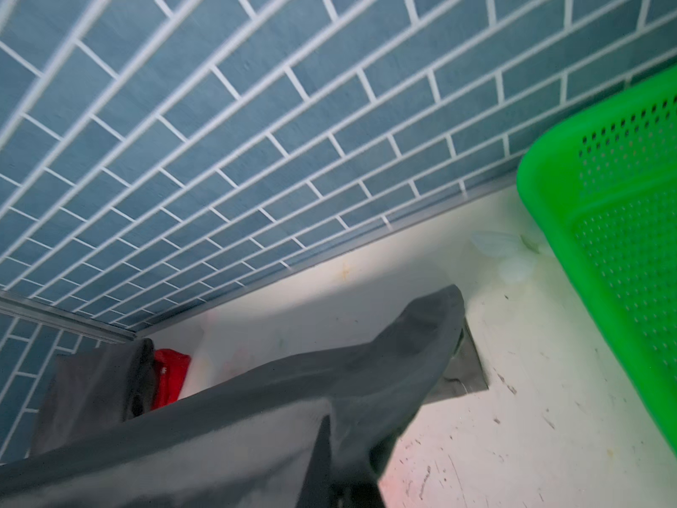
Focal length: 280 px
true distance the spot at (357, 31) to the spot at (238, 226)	31.7 centimetres
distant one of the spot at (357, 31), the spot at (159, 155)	The spot at (159, 155)
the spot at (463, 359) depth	31.8 centimetres
